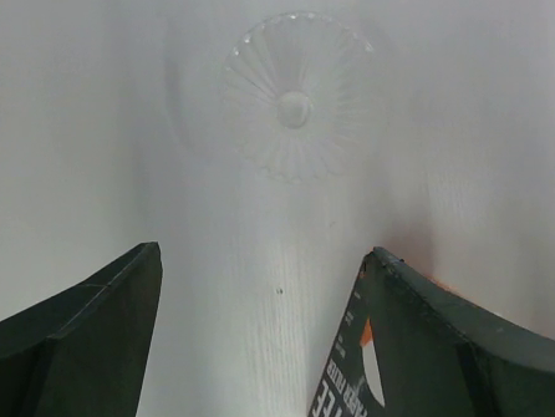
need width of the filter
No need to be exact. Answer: 11 centimeters
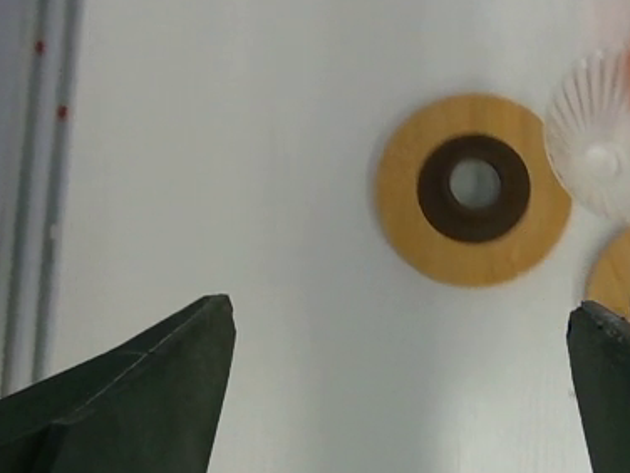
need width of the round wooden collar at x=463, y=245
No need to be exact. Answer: 11 centimeters
